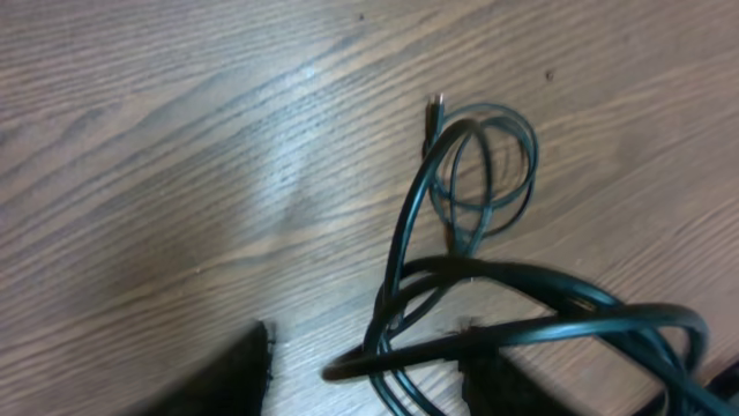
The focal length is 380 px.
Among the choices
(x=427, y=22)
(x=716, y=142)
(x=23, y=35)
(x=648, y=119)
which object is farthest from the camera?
(x=716, y=142)

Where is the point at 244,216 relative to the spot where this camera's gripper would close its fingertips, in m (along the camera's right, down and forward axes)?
(-0.090, -0.028, 0.175)

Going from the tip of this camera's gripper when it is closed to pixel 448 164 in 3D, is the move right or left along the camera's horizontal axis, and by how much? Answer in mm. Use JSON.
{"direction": "right", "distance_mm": 67}

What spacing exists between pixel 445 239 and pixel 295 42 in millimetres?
195

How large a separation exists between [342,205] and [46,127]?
0.195m

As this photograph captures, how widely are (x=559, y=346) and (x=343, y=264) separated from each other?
24.2cm

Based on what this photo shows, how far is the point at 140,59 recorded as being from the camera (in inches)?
9.55

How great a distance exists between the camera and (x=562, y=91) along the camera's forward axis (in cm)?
34.5

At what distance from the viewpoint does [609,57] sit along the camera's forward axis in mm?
358

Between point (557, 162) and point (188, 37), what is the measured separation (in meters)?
0.321

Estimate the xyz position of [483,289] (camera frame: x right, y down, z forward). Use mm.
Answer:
(102, 73, 338)

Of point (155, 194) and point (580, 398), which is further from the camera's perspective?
point (580, 398)

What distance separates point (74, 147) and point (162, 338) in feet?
0.454

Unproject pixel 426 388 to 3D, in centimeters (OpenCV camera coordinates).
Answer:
(4.9, 15.9, 33.0)

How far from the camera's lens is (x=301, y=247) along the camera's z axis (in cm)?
28.5

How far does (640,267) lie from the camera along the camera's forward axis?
15.57 inches

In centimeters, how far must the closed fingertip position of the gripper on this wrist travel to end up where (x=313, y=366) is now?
22.5

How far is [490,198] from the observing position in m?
0.331

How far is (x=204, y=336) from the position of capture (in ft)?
0.883

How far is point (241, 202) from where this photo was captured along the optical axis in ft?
0.882

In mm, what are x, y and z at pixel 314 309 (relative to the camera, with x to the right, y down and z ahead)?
(-44, 78, 292)

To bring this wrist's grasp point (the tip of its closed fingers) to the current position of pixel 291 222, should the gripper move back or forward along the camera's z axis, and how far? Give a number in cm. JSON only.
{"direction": "forward", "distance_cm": 18.6}

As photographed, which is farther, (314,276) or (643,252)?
(643,252)

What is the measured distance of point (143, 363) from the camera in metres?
0.258

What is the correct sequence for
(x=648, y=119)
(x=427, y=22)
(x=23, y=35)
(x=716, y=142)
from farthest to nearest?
(x=716, y=142), (x=648, y=119), (x=427, y=22), (x=23, y=35)

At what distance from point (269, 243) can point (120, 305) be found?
0.346 ft
